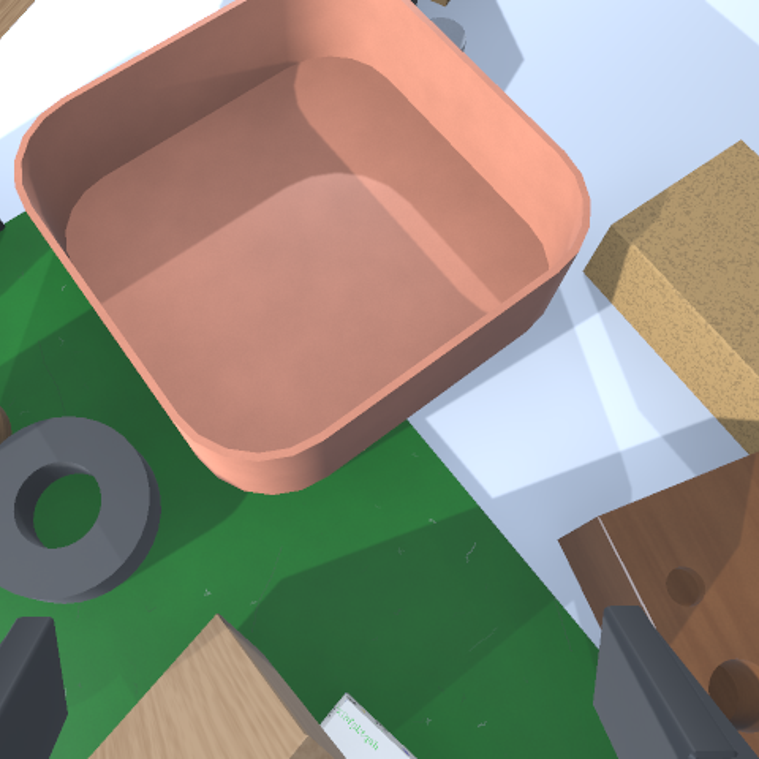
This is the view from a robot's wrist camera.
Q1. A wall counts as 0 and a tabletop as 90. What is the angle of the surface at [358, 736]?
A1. 90°

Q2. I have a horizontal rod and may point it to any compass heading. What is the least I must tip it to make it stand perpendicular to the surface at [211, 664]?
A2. 27°

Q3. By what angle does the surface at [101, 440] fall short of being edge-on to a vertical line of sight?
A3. 90°

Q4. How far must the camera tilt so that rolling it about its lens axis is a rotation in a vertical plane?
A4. 70°

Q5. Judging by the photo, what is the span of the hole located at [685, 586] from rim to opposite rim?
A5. 1.2 centimetres

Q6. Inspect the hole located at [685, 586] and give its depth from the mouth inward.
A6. 0.5 centimetres

